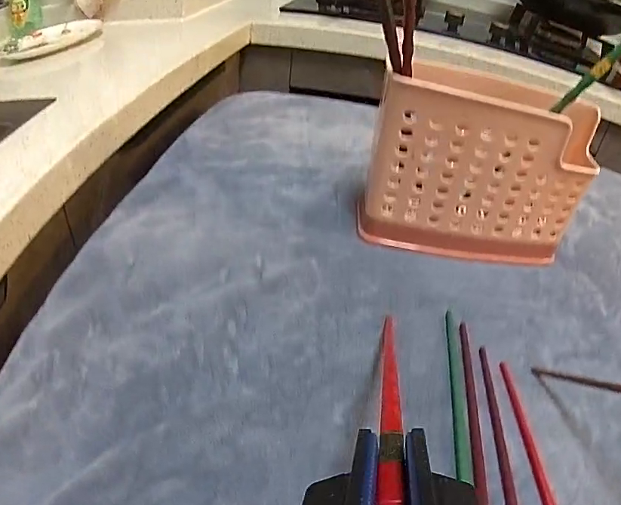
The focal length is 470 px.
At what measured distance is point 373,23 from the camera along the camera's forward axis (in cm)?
80.6

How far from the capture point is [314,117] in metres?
0.57

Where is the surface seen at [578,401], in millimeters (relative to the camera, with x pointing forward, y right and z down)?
(277, 189, 103)

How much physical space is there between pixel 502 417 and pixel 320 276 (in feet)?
0.55

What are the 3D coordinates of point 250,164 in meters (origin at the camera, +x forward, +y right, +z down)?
(0.470, -0.062, -0.090)

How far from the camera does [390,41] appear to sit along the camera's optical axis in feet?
0.93

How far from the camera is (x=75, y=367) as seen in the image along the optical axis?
27.6cm

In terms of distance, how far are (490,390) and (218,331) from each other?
187 millimetres

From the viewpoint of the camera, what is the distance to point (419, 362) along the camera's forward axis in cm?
29.7

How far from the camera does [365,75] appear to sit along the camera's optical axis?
2.571 ft

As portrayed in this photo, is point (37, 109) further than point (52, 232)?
Yes

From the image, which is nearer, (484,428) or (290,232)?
(484,428)

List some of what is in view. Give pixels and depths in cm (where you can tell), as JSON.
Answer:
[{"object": "green stick", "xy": [586, 84], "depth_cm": 29.3}, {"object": "red chopstick", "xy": [388, 390]}, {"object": "pink holder", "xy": [477, 175], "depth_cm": 33.4}, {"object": "blue cloth", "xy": [179, 360], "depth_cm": 28.7}]

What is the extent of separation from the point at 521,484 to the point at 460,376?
8.4 centimetres

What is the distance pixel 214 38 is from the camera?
0.66 meters

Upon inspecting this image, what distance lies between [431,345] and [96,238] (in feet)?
0.95

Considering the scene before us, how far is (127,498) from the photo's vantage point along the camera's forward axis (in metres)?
0.21

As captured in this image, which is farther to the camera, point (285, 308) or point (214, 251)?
point (214, 251)
